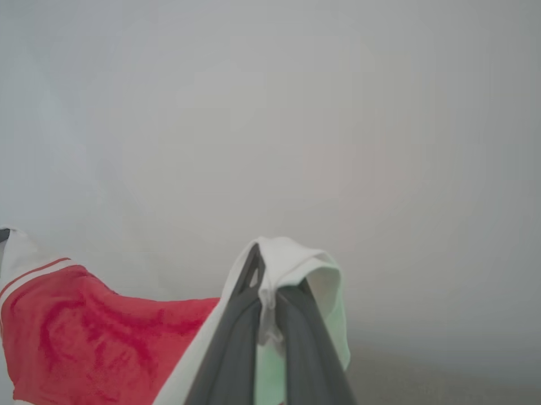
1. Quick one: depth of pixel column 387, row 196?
Approximately 422 millimeters.
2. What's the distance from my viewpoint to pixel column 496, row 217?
That's 369 millimeters.
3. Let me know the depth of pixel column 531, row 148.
That's 331 millimeters.
